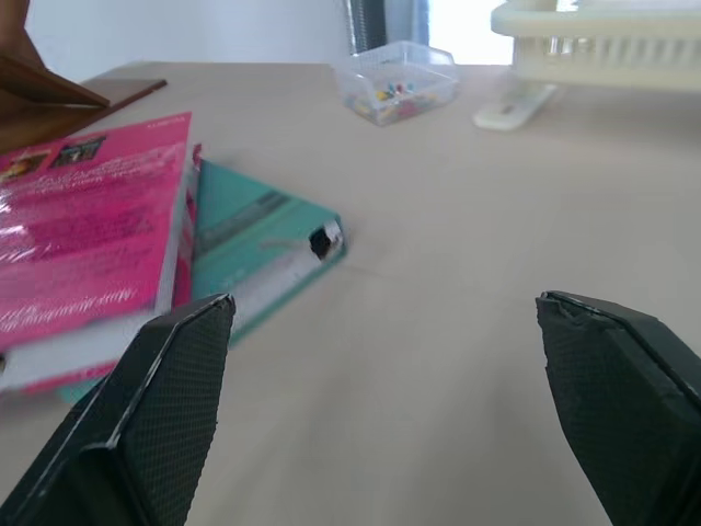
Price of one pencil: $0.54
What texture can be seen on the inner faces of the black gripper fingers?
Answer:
They have a fine, grid-like texture.
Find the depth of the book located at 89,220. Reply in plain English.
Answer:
Its depth is about 25.1 cm.
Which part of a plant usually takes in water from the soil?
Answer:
The roots
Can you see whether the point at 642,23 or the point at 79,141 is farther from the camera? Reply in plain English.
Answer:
I'd go with the point at 79,141.
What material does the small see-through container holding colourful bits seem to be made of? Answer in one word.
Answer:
Plastic
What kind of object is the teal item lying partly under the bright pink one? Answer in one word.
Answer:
Book
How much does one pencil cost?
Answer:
One pencil costs $0.54.
